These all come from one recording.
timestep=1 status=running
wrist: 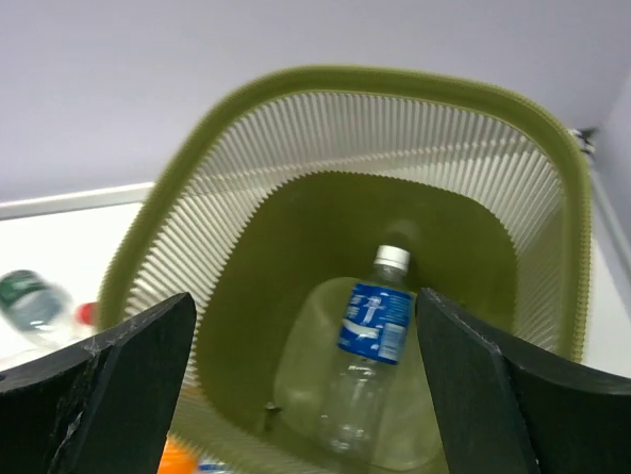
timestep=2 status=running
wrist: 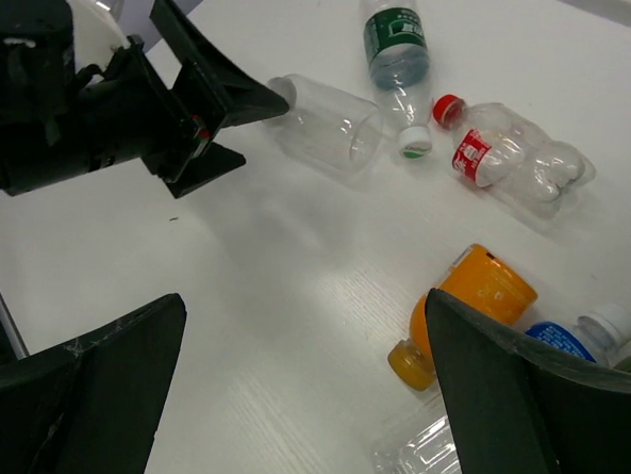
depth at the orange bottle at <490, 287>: 29.6 cm
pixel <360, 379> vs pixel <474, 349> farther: pixel <360, 379>
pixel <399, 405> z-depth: 34.5 cm
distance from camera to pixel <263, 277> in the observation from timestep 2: 43.1 cm
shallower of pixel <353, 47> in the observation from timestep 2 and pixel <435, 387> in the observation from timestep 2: pixel <435, 387> in the observation from timestep 2
